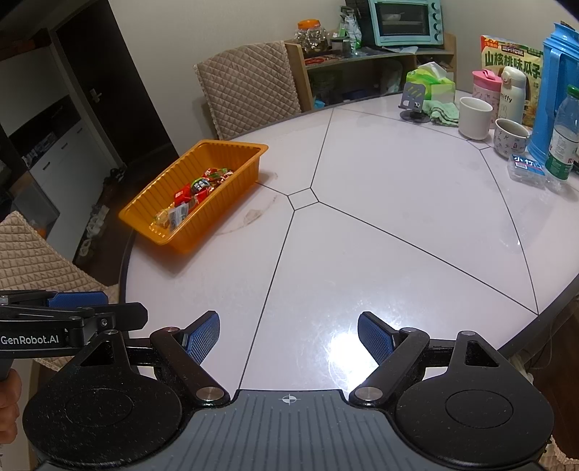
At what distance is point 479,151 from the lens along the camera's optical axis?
459mm

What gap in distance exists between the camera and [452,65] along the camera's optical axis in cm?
103.0

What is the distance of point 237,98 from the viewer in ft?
3.692

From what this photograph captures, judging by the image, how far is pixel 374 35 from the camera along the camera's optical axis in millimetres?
953

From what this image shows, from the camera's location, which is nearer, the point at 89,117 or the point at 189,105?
the point at 189,105

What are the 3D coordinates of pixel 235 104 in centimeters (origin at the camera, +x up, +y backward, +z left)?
(69.4, -114.4, 25.8)

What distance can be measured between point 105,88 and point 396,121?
308.5cm

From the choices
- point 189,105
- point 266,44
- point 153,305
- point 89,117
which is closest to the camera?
point 153,305

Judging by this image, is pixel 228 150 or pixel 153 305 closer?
pixel 153 305

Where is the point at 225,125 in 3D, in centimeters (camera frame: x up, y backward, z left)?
(60.9, -119.7, 30.9)

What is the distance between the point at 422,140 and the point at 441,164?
0.102 m

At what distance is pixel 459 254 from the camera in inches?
12.95

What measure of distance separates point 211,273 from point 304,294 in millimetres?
155

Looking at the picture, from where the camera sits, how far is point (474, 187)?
0.400 m

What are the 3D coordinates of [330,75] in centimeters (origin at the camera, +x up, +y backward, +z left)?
(101.7, -132.8, -24.1)

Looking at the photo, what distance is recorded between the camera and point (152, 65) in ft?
3.439

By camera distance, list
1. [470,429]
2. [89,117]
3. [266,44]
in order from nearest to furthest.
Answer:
1. [470,429]
2. [266,44]
3. [89,117]

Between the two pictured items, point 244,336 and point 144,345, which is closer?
point 144,345

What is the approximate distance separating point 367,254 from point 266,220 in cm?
18.2

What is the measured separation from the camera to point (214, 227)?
47.6cm

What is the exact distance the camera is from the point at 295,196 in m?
0.480

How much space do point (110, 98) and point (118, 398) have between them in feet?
11.005

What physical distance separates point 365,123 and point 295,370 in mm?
595
